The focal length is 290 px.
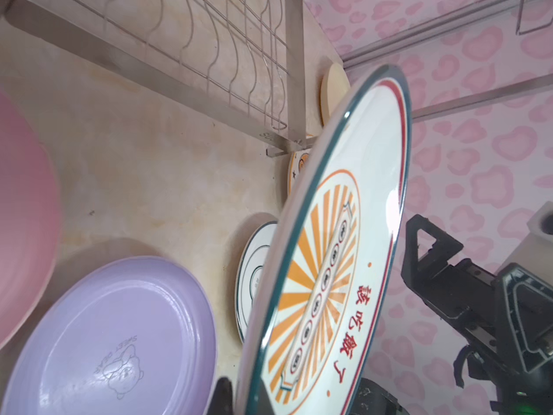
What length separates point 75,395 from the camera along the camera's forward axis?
207 millimetres

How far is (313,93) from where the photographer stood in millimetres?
682

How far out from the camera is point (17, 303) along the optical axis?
0.575ft

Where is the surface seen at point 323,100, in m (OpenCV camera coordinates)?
(0.099, -0.221, 0.693)

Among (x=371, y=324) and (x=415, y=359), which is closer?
(x=371, y=324)

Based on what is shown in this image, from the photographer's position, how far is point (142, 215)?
281 millimetres

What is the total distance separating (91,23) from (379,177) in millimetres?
272

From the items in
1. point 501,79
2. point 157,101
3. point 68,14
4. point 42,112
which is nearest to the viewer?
point 42,112

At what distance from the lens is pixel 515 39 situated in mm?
753

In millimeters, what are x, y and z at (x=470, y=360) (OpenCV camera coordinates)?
(200, 150, 328)

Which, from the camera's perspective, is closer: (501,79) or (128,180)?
(128,180)

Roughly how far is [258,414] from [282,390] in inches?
2.92

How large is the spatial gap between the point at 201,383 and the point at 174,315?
3.07 inches

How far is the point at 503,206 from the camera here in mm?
725

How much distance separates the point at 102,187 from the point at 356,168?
21.6 centimetres

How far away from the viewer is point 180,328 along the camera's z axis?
0.990ft

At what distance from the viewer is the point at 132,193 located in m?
0.272

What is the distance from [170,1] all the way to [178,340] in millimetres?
354

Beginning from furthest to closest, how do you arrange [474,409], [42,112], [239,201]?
[474,409] → [239,201] → [42,112]

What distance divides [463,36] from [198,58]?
2.375ft

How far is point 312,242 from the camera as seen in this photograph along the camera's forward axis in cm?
12.9

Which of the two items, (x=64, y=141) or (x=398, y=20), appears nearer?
(x=64, y=141)

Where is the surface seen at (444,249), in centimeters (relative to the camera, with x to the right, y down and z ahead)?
(17.1, 4.2, 33.0)
